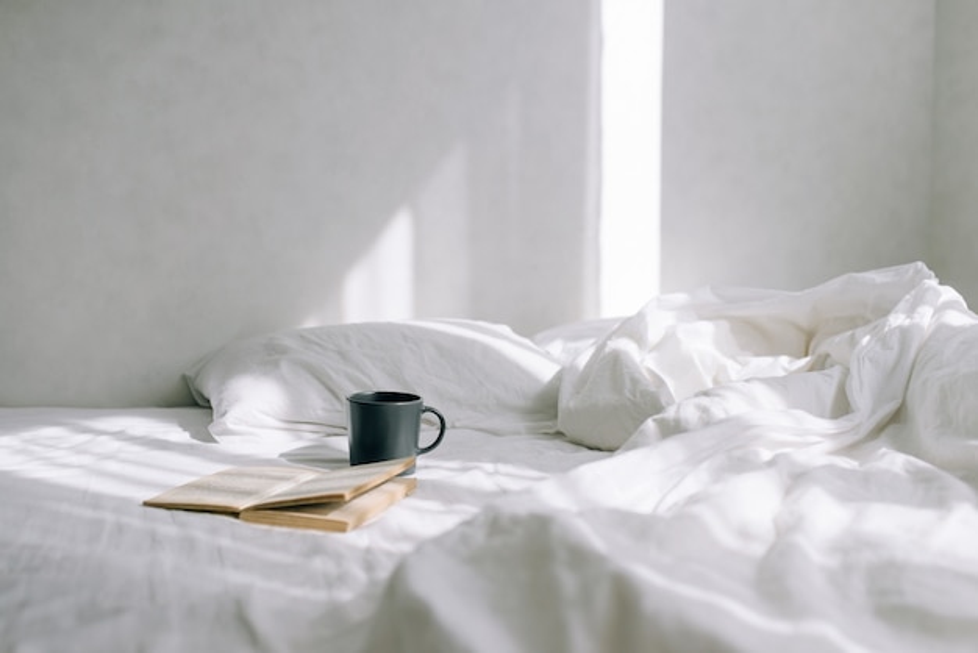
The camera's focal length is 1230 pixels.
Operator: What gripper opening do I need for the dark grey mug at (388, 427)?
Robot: 0.11 m.
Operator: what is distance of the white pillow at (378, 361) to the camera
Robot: 1.92 m.
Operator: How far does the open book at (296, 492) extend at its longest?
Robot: 0.29 m.
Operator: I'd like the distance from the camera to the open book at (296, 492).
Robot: 1.28 m.
